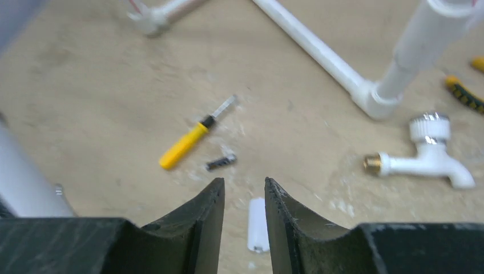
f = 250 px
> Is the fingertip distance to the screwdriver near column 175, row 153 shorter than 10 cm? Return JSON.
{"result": false}
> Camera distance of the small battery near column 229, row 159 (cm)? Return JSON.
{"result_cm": 33.3}
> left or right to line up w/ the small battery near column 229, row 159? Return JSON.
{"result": "left"}
